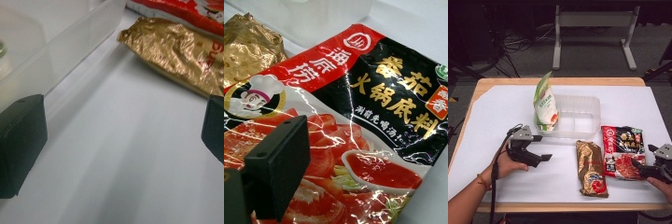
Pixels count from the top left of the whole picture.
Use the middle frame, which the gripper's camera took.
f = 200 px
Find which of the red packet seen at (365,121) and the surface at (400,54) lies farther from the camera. surface at (400,54)
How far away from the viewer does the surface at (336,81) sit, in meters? 0.164
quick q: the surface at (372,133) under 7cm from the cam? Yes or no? no
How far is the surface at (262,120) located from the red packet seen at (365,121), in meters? 0.067
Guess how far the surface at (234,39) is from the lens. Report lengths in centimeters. 18.3
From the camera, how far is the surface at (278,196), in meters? 0.069
